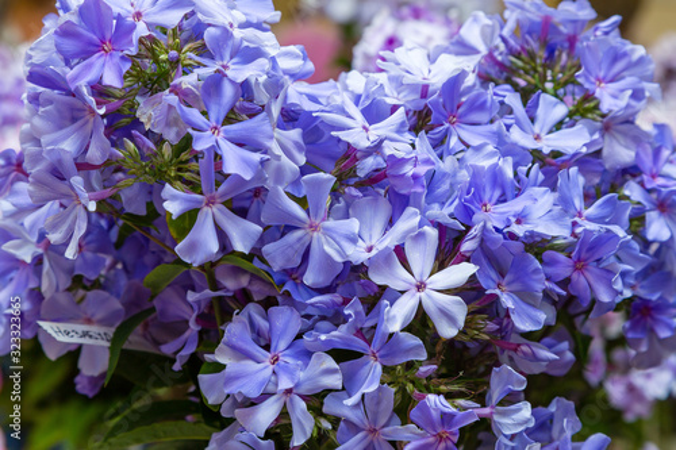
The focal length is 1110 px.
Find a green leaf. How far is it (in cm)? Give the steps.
Location: (160, 434)
Edge pixels: (95, 446), (218, 429)
Size in the image = √((218 - 95)² + (446 - 429)²) = 124 px
Actual size ≈ 3.8 cm
Distance = focal length × actual size / size in the image = 1110 × 3.8 / 124 = 34.0 cm
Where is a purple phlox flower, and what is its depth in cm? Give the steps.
Location: (310, 231)
Edge pixels: (300, 180), (327, 284)
Size in the image = √((327 - 300)² + (284 - 180)²) = 107 px
Actual size ≈ 2.8 cm
Distance = focal length × actual size / size in the image = 1110 × 2.8 / 107 = 29.0 cm
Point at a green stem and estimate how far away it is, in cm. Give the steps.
Location: (214, 299)
Edge pixels: (207, 262), (222, 338)
Size in the image = √((222 - 207)² + (338 - 262)²) = 77 px
Actual size ≈ 2.1 cm
Distance = focal length × actual size / size in the image = 1110 × 2.1 / 77 = 30.3 cm
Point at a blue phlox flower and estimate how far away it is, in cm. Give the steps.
Location: (371, 352)
Edge pixels: (308, 347), (422, 343)
Size in the image = √((422 - 308)² + (347 - 343)²) = 114 px
Actual size ≈ 2.9 cm
Distance = focal length × actual size / size in the image = 1110 × 2.9 / 114 = 28.2 cm
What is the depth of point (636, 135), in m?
0.340
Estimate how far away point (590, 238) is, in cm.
30.4
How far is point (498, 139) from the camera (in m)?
0.320
